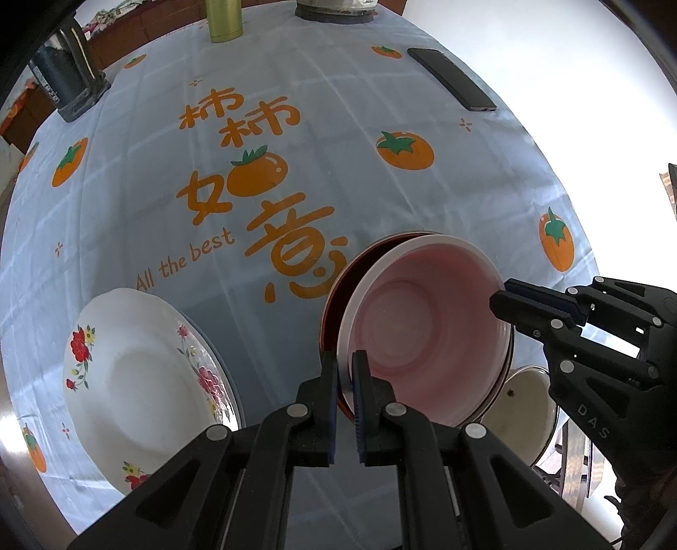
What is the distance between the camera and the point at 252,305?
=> About 188 millimeters
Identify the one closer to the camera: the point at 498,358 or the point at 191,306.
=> The point at 498,358
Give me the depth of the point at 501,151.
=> About 256 millimeters
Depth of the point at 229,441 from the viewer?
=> About 62 millimeters
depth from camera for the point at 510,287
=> About 137 millimeters
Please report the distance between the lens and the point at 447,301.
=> About 170 millimeters
